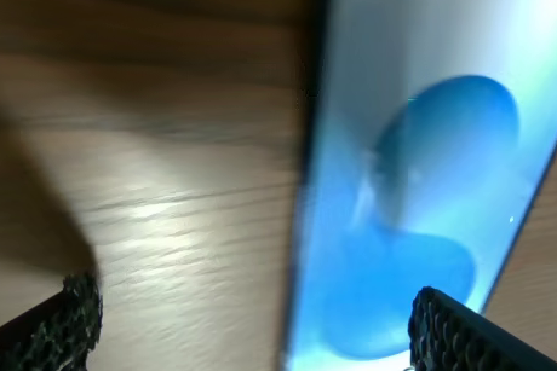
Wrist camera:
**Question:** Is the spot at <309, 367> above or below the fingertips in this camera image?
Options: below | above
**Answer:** below

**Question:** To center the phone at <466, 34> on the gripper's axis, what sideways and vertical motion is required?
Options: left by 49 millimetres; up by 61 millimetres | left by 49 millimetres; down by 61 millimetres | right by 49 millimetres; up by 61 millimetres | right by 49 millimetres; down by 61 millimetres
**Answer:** right by 49 millimetres; up by 61 millimetres

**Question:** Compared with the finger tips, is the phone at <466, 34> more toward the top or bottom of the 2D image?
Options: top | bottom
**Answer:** top

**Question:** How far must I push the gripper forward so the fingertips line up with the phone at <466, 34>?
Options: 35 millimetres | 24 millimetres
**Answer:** 24 millimetres

